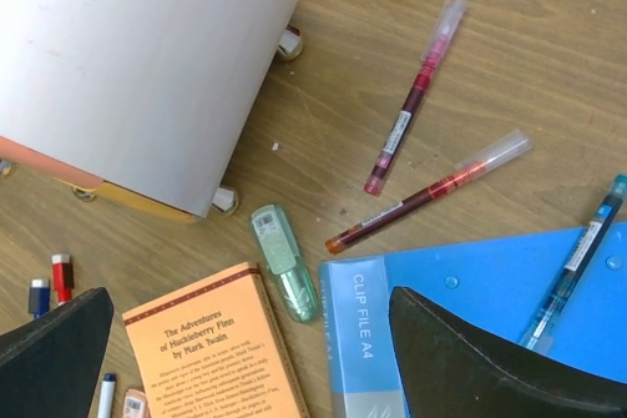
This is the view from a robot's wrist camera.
Query: If you had to nudge the blue pen at pixel (536, 338) into the gripper's reach, which direction, left or right, in the camera frame would you nudge it?
Result: Left.
Query: In OpenGL-style texture coordinates with v = 0 at the bottom of the image, which has the smaller v, the red pen at pixel (454, 10) or the blue pen at pixel (536, 338)?
Result: The blue pen.
Query: Relative to the blue pen at pixel (536, 338), is the camera's pointing error a leftward one?
Result: Yes.
